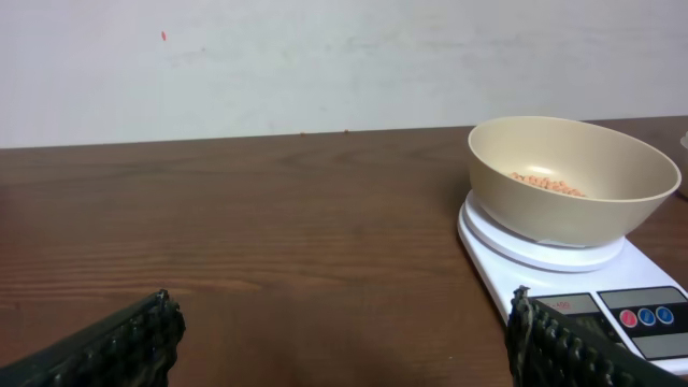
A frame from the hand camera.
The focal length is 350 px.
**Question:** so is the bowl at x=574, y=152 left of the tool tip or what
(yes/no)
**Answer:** no

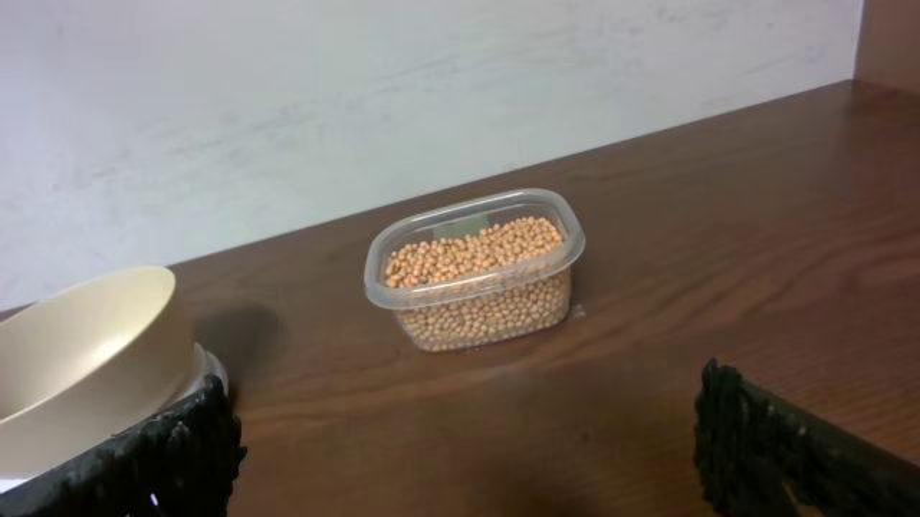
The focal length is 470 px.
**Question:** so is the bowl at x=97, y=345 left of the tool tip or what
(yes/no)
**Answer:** yes

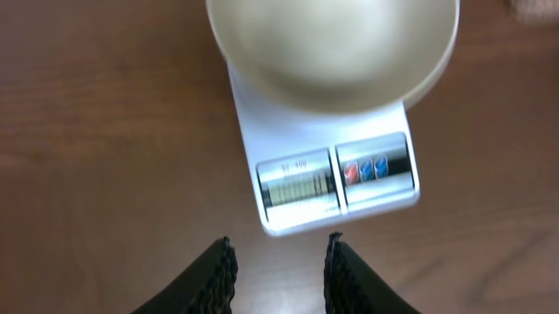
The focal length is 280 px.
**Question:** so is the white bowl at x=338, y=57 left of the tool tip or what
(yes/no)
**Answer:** no

